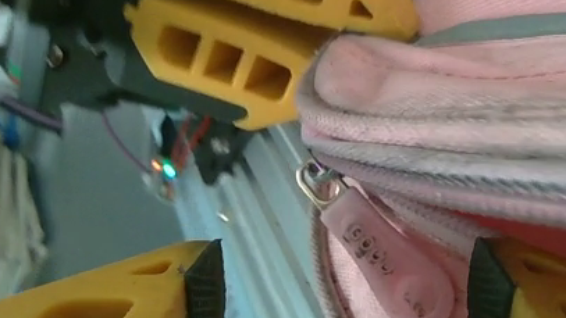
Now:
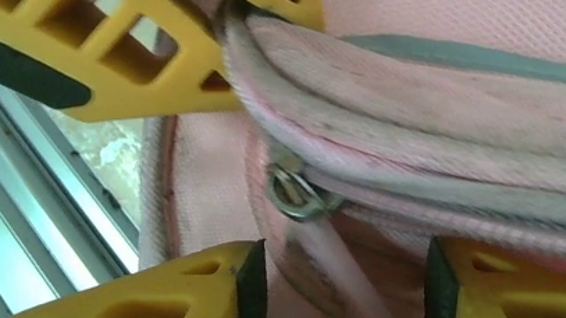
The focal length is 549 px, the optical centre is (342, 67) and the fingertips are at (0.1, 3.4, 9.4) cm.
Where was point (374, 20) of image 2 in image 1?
[471, 11]
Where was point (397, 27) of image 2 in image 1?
[488, 12]
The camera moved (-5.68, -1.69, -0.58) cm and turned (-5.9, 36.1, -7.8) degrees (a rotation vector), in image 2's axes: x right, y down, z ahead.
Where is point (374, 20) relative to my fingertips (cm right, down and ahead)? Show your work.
In image 1: (471, 11)
Lens distortion: small
Without the rotation = (471, 11) rotated by (5.9, -36.1, 7.8) degrees = (122, -59)
Disparity in x = 122 - 374 = -252 px
Pixels from centre = 122 - 342 = -220 px
Depth = (focal length * move right - pixels from centre * move ahead) / disparity = (549 * (-5.68) - (-220) * (-0.58)) / (-252) = (-3118.32 - 127.6) / (-252) = -3245.92 / (-252) = 12.9 cm
Right of the camera = (x - centre x) * depth / focal length = (374 - 342) * 12.9 / 549 = 0.8 cm
Down from the camera = (y - centre y) * depth / focal length = (20 - 67) * 12.9 / 549 = -1.1 cm
From the fingertips = (right, down, depth) - fingertips = (0.8, -1.1, 12.9) - (0.1, 3.4, 9.4) = (0.7, -4.5, 3.5) cm
Would closing now pinch that exact spot? no
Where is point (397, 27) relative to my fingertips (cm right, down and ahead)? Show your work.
In image 1: (488, 12)
Lens distortion: small
Without the rotation = (488, 12) rotated by (5.9, -36.1, 7.8) degrees = (140, -54)
Disparity in x = 140 - 397 = -257 px
Pixels from centre = 140 - 342 = -202 px
Depth = (focal length * move right - pixels from centre * move ahead) / disparity = (549 * (-5.68) - (-202) * (-0.58)) / (-257) = (-3118.32 - 117.16) / (-257) = -3235.48 / (-257) = 12.6 cm
Right of the camera = (x - centre x) * depth / focal length = (397 - 342) * 12.6 / 549 = 1.3 cm
Down from the camera = (y - centre y) * depth / focal length = (27 - 67) * 12.6 / 549 = -0.9 cm
From the fingertips = (right, down, depth) - fingertips = (1.3, -0.9, 12.6) - (0.1, 3.4, 9.4) = (1.2, -4.3, 3.2) cm
Would closing now pinch that exact spot? no
